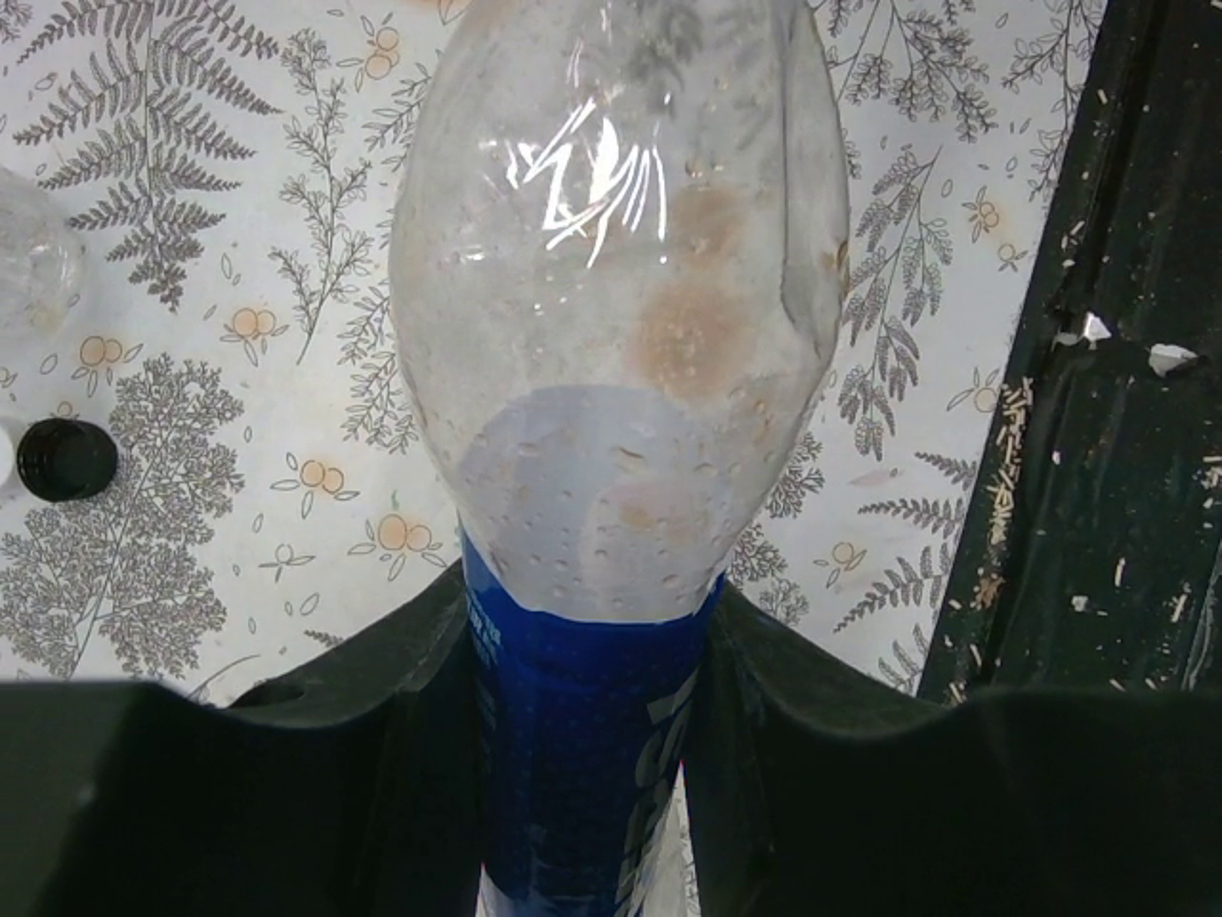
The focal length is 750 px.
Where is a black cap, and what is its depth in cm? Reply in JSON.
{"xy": [65, 457], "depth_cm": 27.3}
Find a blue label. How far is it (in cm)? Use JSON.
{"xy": [583, 702], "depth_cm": 8.8}
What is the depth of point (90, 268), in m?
0.28
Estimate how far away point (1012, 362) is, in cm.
26.6
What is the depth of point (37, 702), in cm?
3.3
